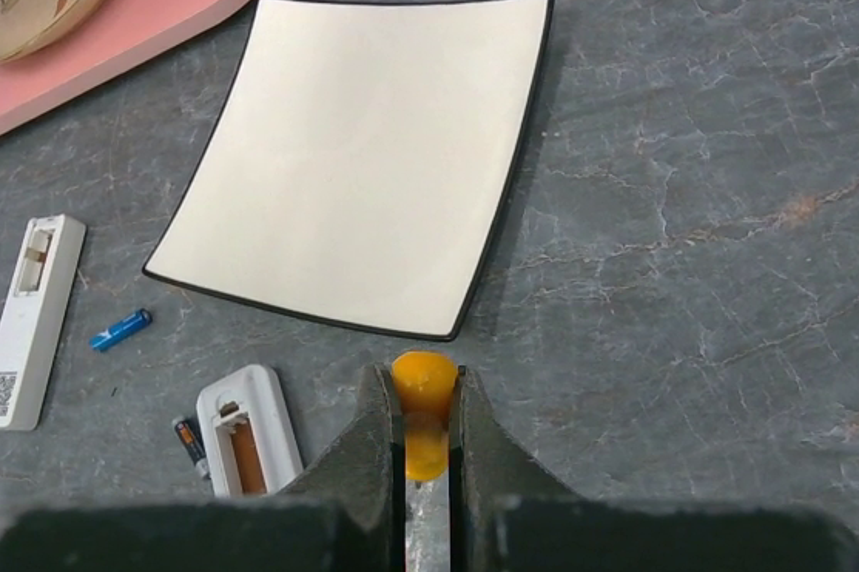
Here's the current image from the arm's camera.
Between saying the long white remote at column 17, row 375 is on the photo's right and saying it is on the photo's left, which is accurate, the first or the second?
the second
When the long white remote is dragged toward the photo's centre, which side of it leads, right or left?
right
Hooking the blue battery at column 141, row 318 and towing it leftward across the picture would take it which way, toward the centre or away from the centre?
away from the centre
